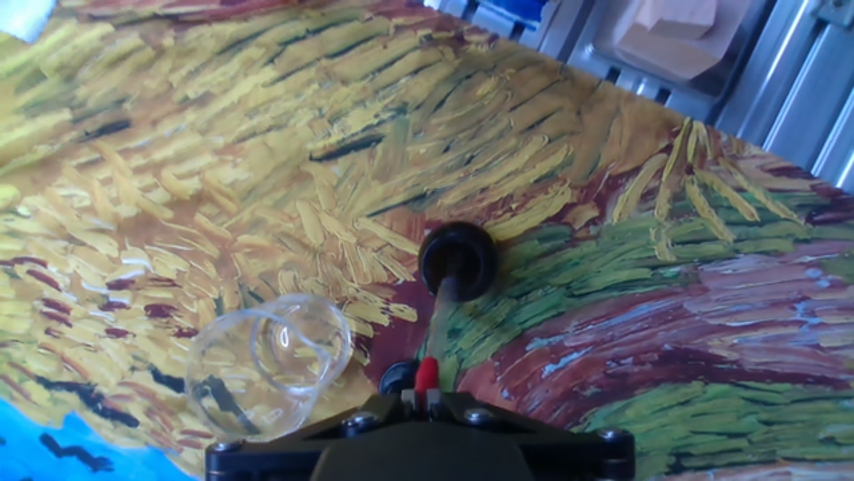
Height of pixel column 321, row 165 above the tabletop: 0.0 centimeters
